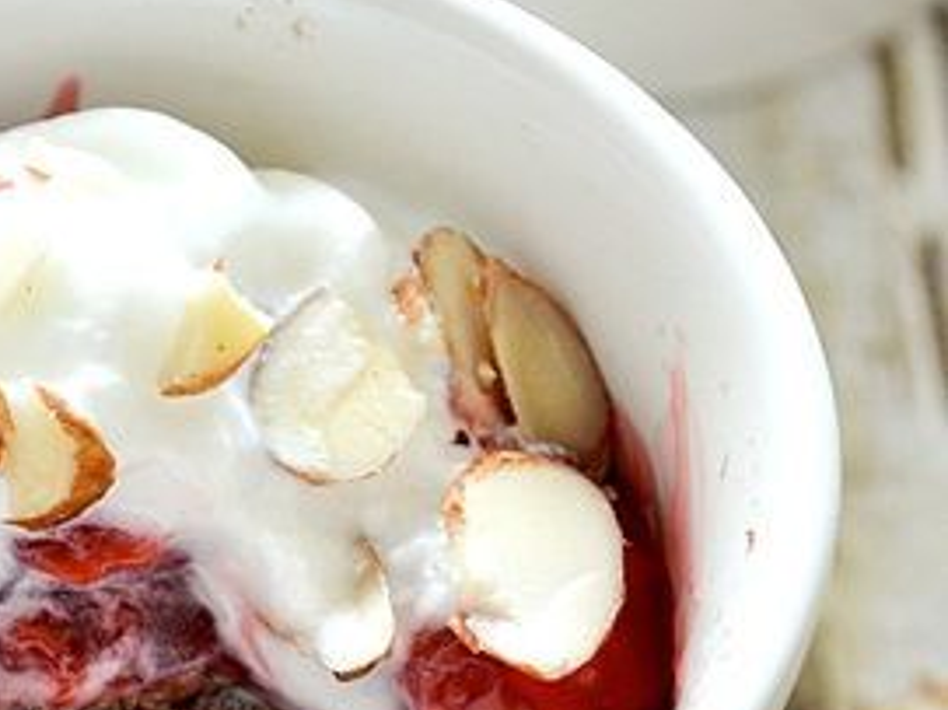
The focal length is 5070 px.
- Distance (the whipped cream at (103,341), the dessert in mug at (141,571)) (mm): 14
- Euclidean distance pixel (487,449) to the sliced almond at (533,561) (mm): 11
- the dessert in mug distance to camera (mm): 310
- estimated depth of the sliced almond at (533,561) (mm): 309
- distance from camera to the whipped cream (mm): 307
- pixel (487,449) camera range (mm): 317
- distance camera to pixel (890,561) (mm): 405
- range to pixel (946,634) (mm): 400
